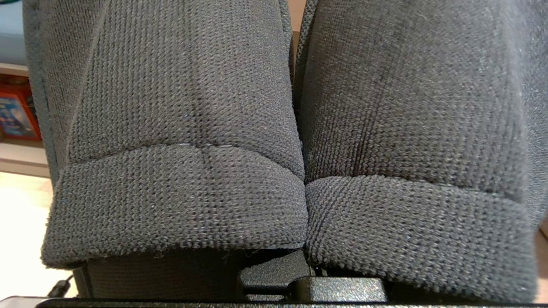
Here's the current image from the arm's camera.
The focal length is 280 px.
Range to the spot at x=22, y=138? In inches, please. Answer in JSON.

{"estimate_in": 39.9}

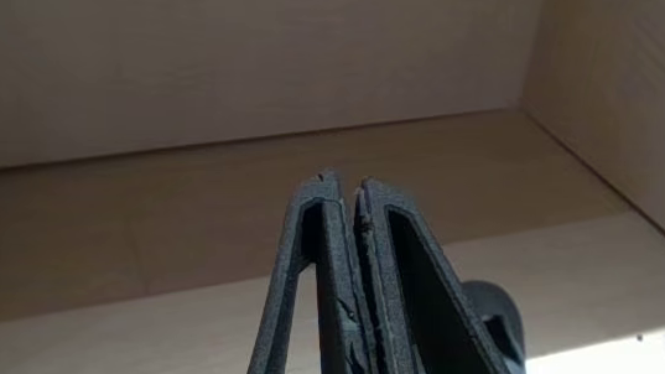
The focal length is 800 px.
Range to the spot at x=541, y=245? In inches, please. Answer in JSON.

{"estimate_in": 52.0}

